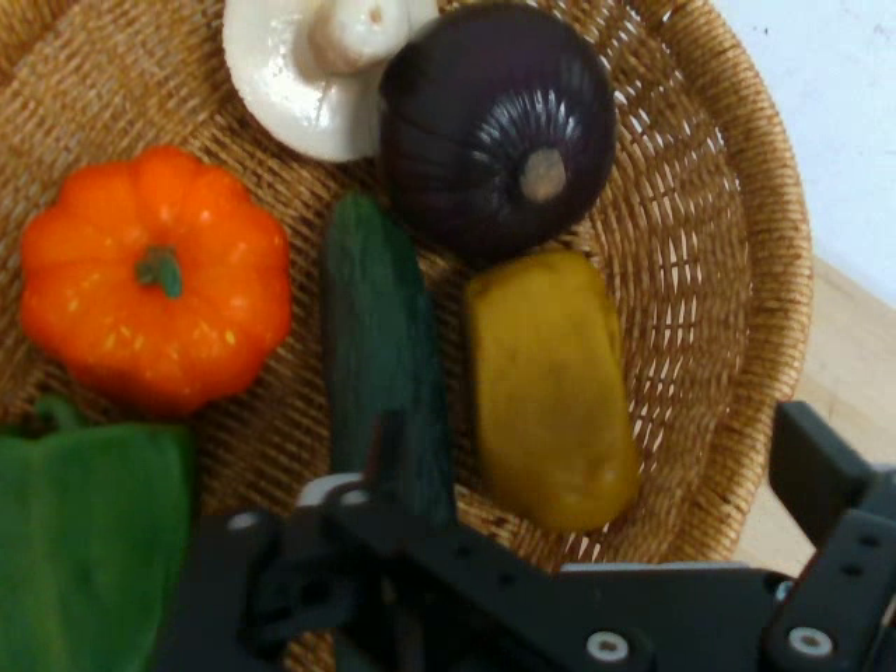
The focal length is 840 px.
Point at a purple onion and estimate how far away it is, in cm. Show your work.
Position in the image: (497, 126)
Edge pixels: (381, 169), (611, 89)
Size in pixels = √((611 − 381)² + (169 − 89)²) = 244 px
Real size ≈ 7.9 cm
Depth = focal length × real size / size in pixels = 840 × 7.9 / 244 = 27.2 cm
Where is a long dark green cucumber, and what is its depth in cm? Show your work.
Position in the image: (378, 321)
Edge pixels: (325, 364), (438, 356)
Size in pixels = √((438 − 325)² + (364 − 356)²) = 113 px
Real size ≈ 3.8 cm
Depth = focal length × real size / size in pixels = 840 × 3.8 / 113 = 28.2 cm
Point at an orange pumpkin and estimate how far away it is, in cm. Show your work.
Position in the image: (156, 279)
Edge pixels: (60, 196), (260, 368)
Size in pixels = √((260 − 60)² + (368 − 196)²) = 264 px
Real size ≈ 7.8 cm
Depth = focal length × real size / size in pixels = 840 × 7.8 / 264 = 24.8 cm
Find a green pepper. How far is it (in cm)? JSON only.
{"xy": [84, 545], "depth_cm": 22.7}
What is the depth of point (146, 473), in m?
0.237
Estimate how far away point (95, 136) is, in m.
0.298
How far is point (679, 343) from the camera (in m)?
0.300
